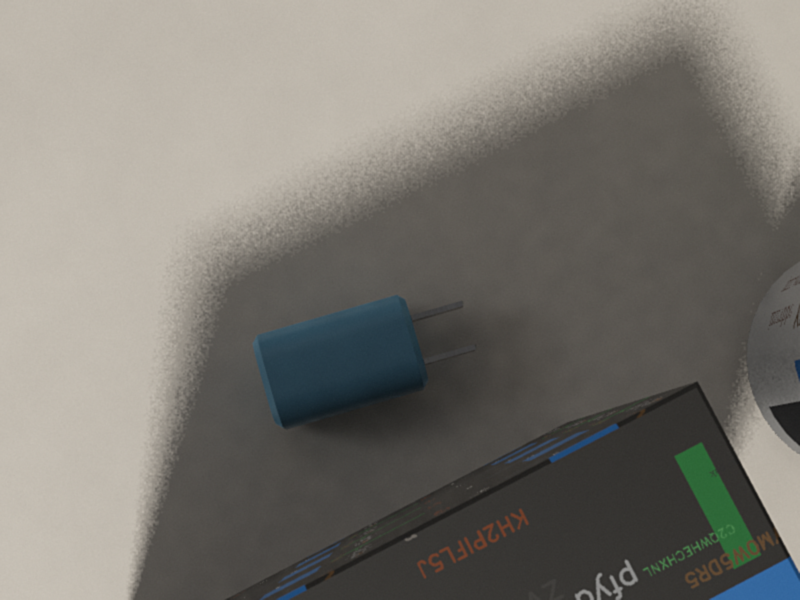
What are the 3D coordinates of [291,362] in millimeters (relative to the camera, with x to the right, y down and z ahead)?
(-30, 17, 457)

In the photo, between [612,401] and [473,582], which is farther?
[612,401]

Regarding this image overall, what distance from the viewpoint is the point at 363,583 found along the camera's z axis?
0.267m

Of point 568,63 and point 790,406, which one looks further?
point 568,63

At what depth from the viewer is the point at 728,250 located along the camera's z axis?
488 millimetres

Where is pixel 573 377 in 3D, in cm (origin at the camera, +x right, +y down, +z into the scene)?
(5.0, 2.2, 48.4)

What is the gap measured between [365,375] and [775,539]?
20.2cm

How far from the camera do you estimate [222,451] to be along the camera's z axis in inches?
18.96

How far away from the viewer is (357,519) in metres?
0.480

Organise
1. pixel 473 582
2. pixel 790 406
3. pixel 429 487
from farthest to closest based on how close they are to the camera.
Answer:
pixel 429 487, pixel 790 406, pixel 473 582

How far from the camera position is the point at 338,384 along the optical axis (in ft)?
1.497

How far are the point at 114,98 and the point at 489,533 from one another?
0.863 feet

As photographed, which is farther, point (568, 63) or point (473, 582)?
point (568, 63)

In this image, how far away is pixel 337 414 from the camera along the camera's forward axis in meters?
0.472

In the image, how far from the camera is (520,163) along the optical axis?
0.490 m

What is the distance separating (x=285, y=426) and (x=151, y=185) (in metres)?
0.085

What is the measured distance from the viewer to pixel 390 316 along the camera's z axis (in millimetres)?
458

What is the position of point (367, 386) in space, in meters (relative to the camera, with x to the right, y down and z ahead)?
(-0.009, 0.024, 0.457)

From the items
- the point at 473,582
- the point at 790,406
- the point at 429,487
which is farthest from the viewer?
the point at 429,487

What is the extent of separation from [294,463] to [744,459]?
0.129m

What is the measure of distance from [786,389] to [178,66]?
0.198 m

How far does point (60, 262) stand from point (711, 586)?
27.1 centimetres

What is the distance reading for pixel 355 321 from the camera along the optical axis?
459 millimetres
